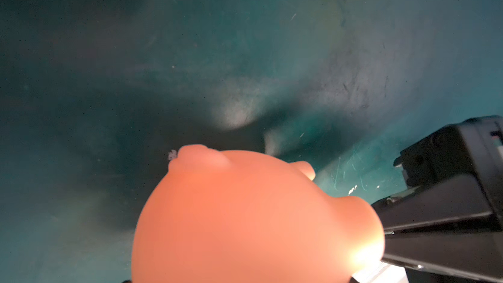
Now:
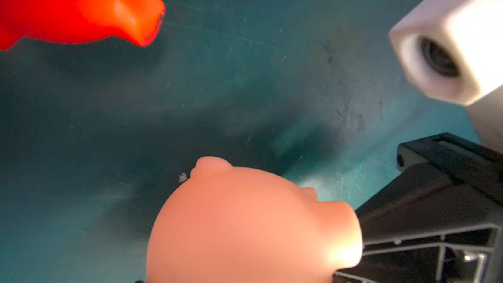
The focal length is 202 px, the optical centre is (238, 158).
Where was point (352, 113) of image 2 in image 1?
[358, 88]
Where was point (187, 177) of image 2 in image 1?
[176, 154]
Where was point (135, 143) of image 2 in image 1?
[112, 112]
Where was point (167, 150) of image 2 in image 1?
[153, 122]
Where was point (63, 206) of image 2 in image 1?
[23, 188]
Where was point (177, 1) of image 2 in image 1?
out of view
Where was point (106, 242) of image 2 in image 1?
[82, 227]
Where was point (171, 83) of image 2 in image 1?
[157, 36]
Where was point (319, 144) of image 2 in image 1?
[322, 121]
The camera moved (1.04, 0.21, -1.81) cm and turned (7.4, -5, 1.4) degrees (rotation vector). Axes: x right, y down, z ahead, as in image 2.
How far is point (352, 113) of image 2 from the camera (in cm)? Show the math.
Same point in image 1: (358, 88)
Lens distortion: small
Corrected for the turn = (358, 88) rotated by (-7.4, 5, -1.4) degrees = (377, 110)
Disparity in x = 377 - 352 = 25 px
Pixels from centre = 377 - 238 = 139 px
Depth = (focal length * move right - pixels from centre * move ahead) / disparity = (202 * 1.04 - 139 * (-1.81)) / 25 = (210.08 - (-251.59)) / 25 = 461.67 / 25 = 18.5 cm
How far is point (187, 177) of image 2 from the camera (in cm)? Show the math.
Same point in image 1: (176, 154)
Lens distortion: small
Corrected for the turn = (176, 154) rotated by (-7.4, 5, -1.4) degrees = (195, 181)
Disparity in x = 195 - 187 = 8 px, too small to triangulate
Depth ≈ 15.0 cm
